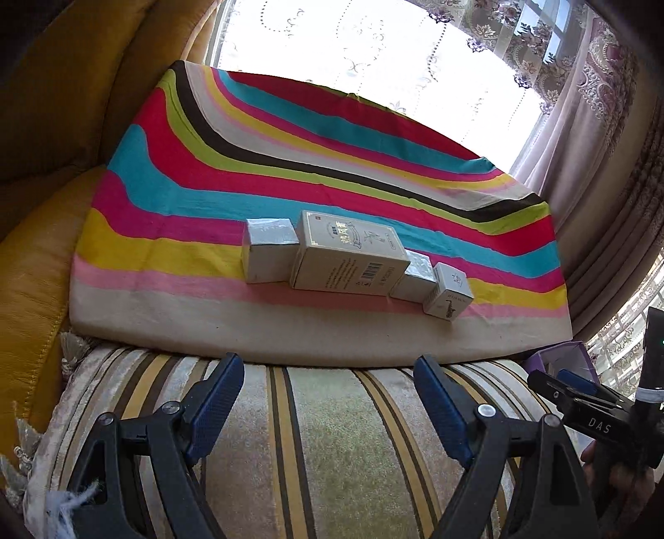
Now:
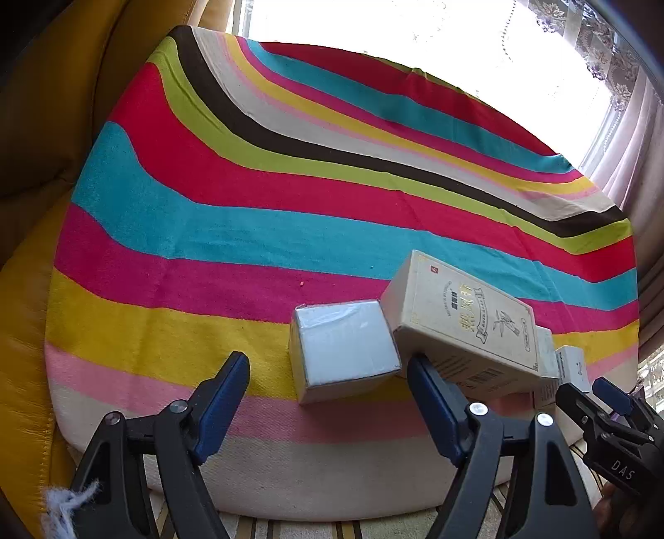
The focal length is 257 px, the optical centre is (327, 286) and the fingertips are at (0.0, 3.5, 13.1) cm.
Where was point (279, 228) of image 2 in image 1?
[235, 202]
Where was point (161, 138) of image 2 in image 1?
[162, 141]
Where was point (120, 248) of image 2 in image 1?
[133, 206]
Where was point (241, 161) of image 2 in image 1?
[210, 163]
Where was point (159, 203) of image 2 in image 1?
[159, 183]
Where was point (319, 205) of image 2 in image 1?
[260, 190]
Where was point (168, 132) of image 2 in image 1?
[166, 138]
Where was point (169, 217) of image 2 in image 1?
[165, 193]
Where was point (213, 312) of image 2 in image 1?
[193, 240]
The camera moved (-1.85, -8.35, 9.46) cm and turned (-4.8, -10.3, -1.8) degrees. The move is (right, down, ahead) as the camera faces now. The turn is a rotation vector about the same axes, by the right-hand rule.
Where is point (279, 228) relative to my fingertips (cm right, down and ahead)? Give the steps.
Same point in image 1: (235, 202)
Lens distortion: too large to triangulate
Depth ≈ 19.4 cm
Right of the camera = (x - centre x) * depth / focal length = (279 - 327) * 19.4 / 257 = -3.6 cm
Down from the camera = (y - centre y) * depth / focal length = (228 - 286) * 19.4 / 257 = -4.4 cm
From the fingertips = (right, down, depth) - fingertips = (-3.6, -4.4, 19.4) - (0.0, 3.5, 13.1) = (-3.6, -7.9, 6.3) cm
Between the fingers? no
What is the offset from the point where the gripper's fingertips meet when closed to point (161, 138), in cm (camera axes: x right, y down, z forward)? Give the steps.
Same point in image 1: (162, 141)
Lens distortion: too large to triangulate
Depth ≈ 15.6 cm
Right of the camera ≈ -14.1 cm
Down from the camera ≈ -12.6 cm
From the fingertips = (right, down, depth) - fingertips = (-14.1, -12.6, 15.6) - (0.0, 3.5, 13.1) = (-14.1, -16.1, 2.5) cm
Between the fingers? no
